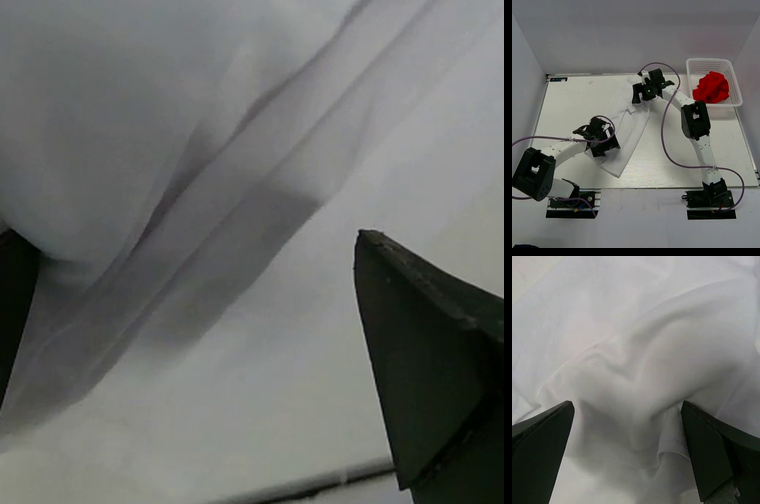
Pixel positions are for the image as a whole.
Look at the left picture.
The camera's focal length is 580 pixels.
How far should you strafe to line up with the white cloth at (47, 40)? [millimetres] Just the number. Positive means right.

-30

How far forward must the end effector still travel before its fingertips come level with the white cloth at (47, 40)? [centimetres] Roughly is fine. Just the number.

2

